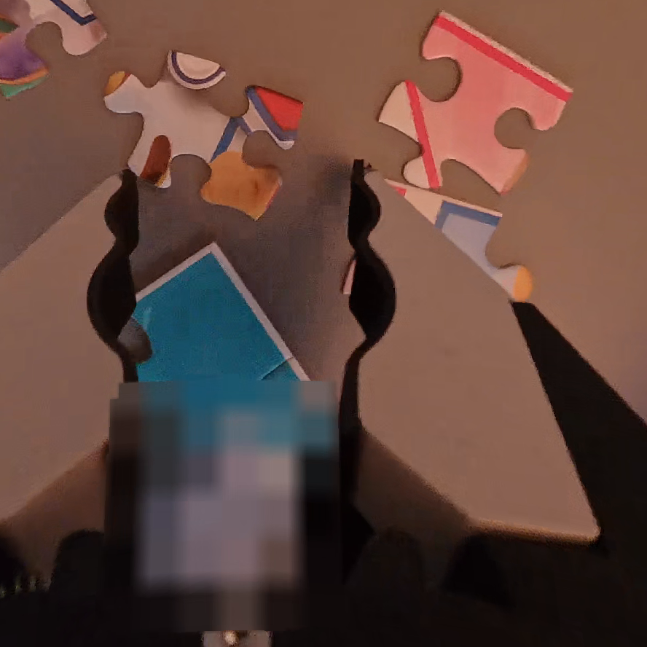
For the point at (635, 529) and the point at (350, 30), which is farther from the camera? It's the point at (350, 30).
For the point at (4, 117) and the point at (474, 391), whose distance to the camera is larger? The point at (4, 117) is more distant.
Which is the far one, the point at (9, 159) or the point at (593, 248)? The point at (593, 248) is deeper.
Check whether the distance from the camera to the point at (118, 103) exceeds 0.06 metres. Yes
Find the distance between the point at (118, 103) and the point at (350, 30). Best guess: 0.065 metres.
Length of the straight line joining the point at (593, 248) and the point at (635, 529)? That's roughly 0.115 metres.
